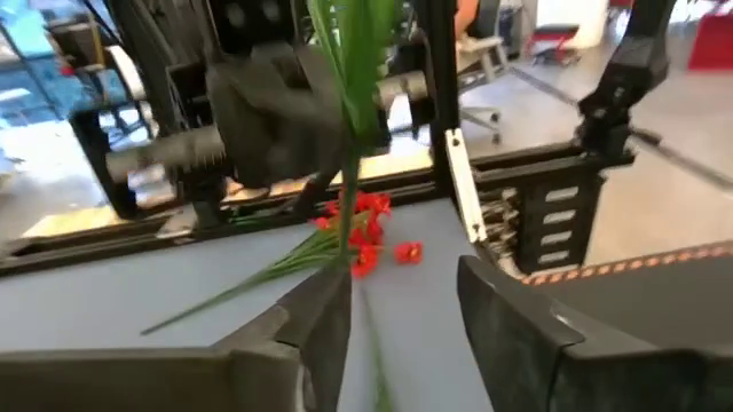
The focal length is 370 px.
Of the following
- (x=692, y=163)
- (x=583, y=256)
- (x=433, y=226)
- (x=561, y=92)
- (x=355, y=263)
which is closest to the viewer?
(x=355, y=263)

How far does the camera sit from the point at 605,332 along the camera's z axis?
6.2cm

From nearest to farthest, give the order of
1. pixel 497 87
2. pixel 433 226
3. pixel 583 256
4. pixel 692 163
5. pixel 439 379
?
1. pixel 439 379
2. pixel 433 226
3. pixel 583 256
4. pixel 692 163
5. pixel 497 87

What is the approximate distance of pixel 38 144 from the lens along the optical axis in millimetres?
3933

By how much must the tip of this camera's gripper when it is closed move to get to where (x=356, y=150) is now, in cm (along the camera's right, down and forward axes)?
(-1.5, -4.2, 3.5)

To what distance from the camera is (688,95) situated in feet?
8.406

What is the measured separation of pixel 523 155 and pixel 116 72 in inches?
154.27

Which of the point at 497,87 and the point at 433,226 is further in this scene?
the point at 497,87

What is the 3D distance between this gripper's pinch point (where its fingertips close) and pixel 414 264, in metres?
0.341

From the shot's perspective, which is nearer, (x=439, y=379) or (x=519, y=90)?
(x=439, y=379)

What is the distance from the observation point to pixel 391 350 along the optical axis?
1.149 feet

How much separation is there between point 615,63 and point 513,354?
1.778 ft

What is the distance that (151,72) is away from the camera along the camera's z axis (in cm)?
42.6

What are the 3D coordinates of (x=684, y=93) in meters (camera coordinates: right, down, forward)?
(2.233, -0.828, 2.610)

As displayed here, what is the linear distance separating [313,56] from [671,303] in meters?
1.539

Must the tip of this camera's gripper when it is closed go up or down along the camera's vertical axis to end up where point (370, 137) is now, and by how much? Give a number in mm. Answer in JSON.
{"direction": "up", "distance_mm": 46}

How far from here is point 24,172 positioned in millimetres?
3702

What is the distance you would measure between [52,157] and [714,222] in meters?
5.268

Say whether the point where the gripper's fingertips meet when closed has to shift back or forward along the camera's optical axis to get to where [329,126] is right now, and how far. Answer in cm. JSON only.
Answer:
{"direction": "forward", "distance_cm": 4.6}

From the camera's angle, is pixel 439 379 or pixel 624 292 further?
pixel 624 292

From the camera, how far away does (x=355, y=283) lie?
433 millimetres

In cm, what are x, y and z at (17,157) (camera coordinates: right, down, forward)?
(-363.5, -54.0, 379.0)

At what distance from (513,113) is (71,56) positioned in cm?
386.3

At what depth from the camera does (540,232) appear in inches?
23.11

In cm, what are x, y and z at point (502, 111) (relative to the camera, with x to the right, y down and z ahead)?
(101.1, -75.2, 283.4)

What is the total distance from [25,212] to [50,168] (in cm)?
103.8

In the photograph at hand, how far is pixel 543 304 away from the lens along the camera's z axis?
73mm
